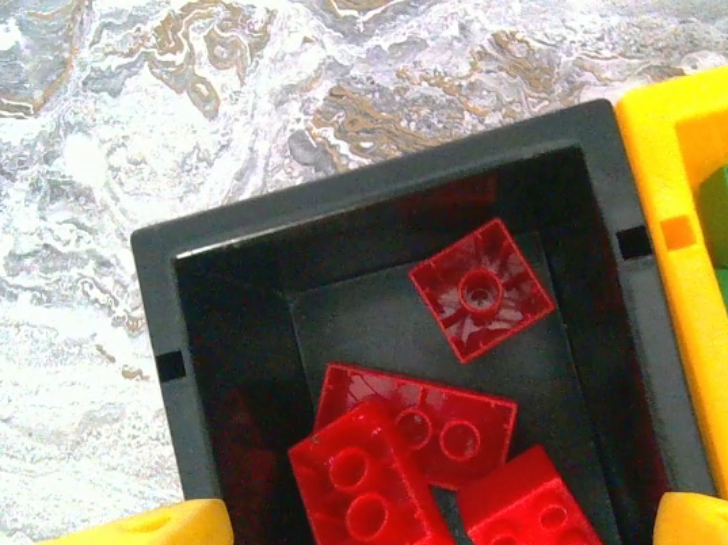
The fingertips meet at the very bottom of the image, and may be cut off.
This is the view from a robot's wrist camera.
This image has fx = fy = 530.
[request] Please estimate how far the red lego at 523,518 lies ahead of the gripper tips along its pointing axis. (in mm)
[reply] 47 millimetres or so.
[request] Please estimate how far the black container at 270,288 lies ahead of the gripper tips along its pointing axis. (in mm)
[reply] 103 millimetres or so.
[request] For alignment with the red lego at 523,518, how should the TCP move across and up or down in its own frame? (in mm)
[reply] Shift 25 millimetres right and 45 millimetres down.
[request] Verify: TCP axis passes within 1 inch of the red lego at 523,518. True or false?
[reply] false
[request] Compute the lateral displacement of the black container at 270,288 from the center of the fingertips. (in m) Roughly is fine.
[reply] From here, 0.06 metres left.
